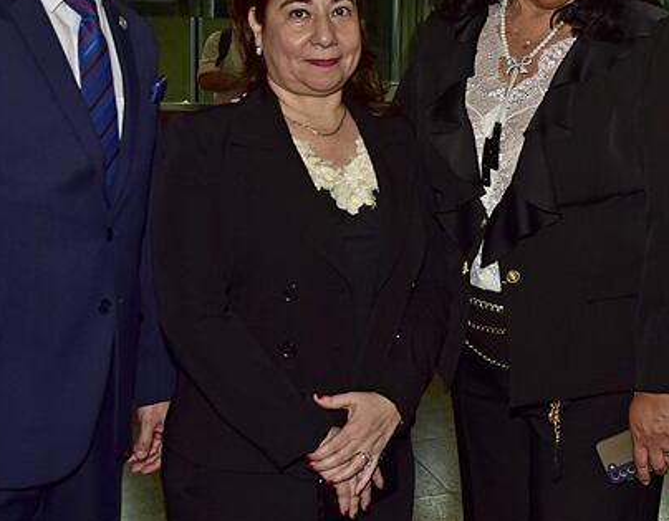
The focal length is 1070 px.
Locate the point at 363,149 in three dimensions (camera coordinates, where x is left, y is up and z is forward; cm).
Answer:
(-6, 21, 204)

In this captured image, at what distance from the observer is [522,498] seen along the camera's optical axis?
2.18m

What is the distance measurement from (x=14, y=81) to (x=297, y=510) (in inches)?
34.5

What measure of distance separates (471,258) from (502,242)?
0.10 metres

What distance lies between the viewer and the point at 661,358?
6.42 feet

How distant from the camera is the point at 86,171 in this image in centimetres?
187

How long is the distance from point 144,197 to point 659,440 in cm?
107

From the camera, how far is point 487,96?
2.15m

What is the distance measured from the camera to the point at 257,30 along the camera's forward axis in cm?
201

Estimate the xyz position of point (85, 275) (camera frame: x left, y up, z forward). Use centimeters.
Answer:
(43, -2, 192)

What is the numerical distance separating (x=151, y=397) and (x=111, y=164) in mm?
536

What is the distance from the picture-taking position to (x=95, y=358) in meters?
1.97

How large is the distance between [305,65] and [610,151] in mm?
594

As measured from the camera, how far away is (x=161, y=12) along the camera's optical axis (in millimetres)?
7727

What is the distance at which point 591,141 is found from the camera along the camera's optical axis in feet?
6.51

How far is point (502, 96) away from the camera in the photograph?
2.13 meters

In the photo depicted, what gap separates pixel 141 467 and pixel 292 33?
1004 mm

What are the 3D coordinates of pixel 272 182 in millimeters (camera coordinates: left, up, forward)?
(108, 137, 1882)
